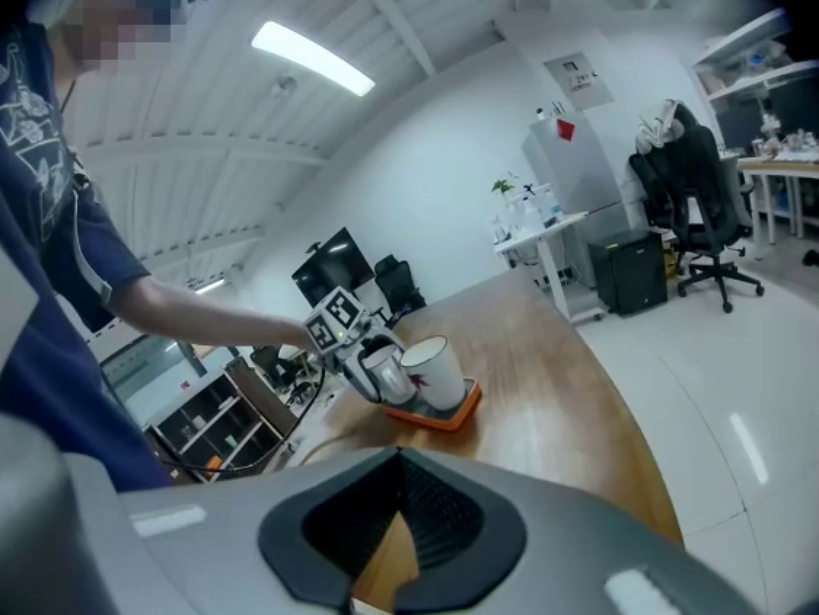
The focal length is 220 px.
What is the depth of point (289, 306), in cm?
390.1
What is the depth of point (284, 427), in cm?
198.4
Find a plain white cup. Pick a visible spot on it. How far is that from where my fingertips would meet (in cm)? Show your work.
Where the fingertips would meet: at (384, 445), depth ~ 10.7 cm
Plain white cup: at (430, 363), depth ~ 26.7 cm
Ahead = object depth - fingertip depth = 26.7 - 10.7 = 16.0 cm
Right of the fingertips ~ 4.7 cm
Down from the fingertips ~ -2.6 cm
Total distance = sqrt(ahead**2 + right**2 + down**2) = sqrt(16.0**2 + 4.7**2 + (-2.6)**2) = 16.9 cm
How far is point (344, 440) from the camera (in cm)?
41.5
